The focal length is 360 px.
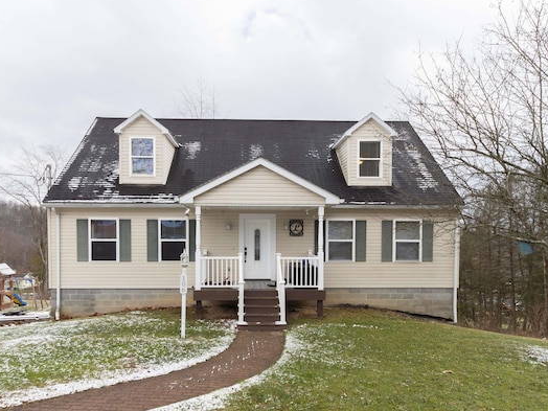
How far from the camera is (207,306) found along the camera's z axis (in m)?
11.1

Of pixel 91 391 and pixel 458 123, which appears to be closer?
pixel 91 391

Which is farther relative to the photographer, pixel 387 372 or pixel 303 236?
pixel 303 236

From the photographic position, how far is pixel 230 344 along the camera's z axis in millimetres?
7653

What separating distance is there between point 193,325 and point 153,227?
3.66 metres

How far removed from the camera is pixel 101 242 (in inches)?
439

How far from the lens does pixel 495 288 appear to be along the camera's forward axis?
21.1 metres

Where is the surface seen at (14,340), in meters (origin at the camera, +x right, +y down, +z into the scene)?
(-5.85, 3.04, 7.85)

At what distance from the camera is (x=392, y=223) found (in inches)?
469

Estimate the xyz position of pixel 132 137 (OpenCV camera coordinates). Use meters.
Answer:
(-4.72, -2.26, 11.80)

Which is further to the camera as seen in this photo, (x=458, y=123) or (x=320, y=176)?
(x=320, y=176)

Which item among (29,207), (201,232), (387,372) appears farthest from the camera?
(29,207)

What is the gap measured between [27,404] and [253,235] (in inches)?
301

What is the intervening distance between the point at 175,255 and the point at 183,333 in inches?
148

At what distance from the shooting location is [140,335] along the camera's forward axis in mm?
8155

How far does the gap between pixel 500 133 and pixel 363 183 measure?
5.38 meters

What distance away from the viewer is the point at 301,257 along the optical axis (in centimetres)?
1070

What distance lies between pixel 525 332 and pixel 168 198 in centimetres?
1972

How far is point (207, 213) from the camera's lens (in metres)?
11.6

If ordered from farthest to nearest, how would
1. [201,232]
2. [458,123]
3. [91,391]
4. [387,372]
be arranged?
[201,232], [458,123], [387,372], [91,391]

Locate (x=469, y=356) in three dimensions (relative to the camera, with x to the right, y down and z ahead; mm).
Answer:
(3884, 3011, 7427)

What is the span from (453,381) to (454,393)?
56cm

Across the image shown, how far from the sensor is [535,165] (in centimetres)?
726
